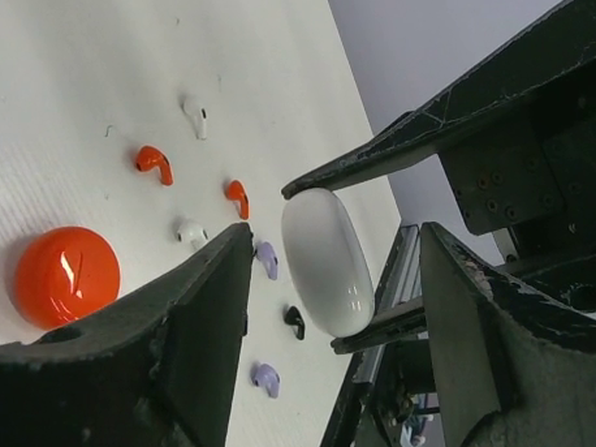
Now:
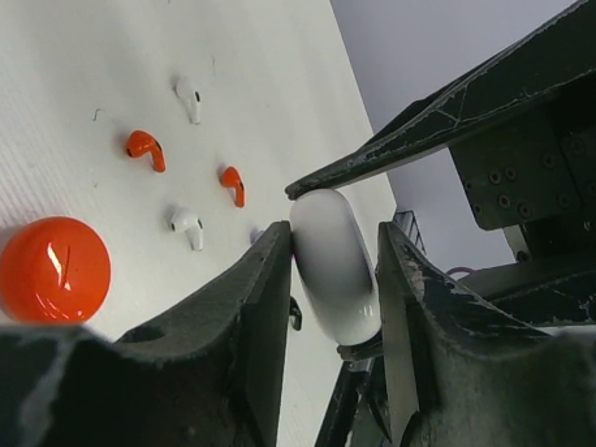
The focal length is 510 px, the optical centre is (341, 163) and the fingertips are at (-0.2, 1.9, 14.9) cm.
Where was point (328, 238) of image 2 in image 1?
[319, 236]
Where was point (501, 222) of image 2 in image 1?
[490, 226]
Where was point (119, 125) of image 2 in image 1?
[129, 141]
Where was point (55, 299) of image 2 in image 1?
[68, 303]
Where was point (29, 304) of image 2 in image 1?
[44, 307]
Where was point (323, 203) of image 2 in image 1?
[315, 202]
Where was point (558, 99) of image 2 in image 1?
[537, 101]
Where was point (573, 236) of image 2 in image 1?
[558, 238]
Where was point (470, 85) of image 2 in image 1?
[454, 89]
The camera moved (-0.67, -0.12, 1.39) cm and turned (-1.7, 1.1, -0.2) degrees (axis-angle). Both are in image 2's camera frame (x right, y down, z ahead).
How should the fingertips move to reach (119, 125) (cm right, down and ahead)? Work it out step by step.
Match in image 1: (129, 141)
Lens distortion: small
Without the rotation = (129, 141) rotated by (1.7, -1.1, 0.2) degrees = (117, 125)
Parallax in x = 117 - 119 = -2 px, too small to triangulate
Depth by eye ≈ 28.6 cm
Right of the camera ≈ -12.6 cm
Down from the camera ≈ -2.1 cm
Offset = (right, down, depth) - fingertips = (-12.6, -2.1, 28.6) - (-0.2, 1.9, 14.9) = (-12.4, -4.0, 13.7) cm
Between the fingers? no
